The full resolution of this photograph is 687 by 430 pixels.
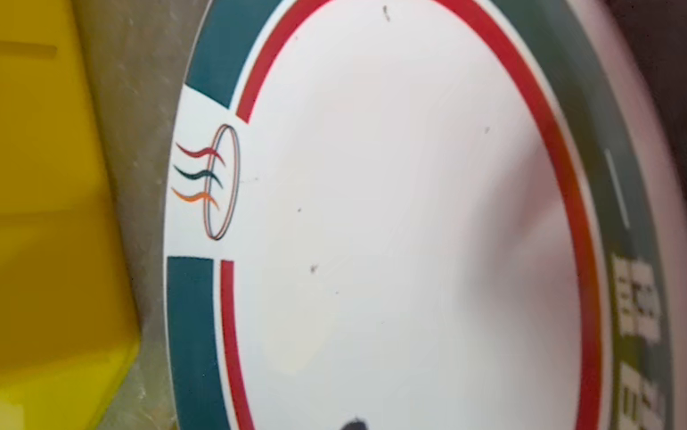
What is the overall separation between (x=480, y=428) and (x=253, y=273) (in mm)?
87

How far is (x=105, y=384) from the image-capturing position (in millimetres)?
315

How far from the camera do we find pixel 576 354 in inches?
3.68

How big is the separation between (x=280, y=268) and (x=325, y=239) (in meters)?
0.02

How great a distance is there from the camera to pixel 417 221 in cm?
12.7

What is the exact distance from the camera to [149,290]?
0.29 metres

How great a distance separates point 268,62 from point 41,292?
0.17 meters

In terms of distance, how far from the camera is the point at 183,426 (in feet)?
0.65

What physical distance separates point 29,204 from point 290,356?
0.18 metres

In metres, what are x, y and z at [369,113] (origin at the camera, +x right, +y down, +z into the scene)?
(0.007, -0.022, 0.138)

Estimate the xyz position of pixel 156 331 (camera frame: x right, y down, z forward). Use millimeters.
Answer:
(-71, 42, 288)

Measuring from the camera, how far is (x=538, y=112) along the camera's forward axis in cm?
9.4

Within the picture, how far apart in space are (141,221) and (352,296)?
0.573ft

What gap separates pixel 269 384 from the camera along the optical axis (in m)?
0.18

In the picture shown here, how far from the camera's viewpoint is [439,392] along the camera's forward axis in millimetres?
125

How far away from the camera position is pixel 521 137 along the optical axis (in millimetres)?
99

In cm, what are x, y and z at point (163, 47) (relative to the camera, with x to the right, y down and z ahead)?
(-7.1, -6.8, 27.6)

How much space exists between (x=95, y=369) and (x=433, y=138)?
0.721 feet
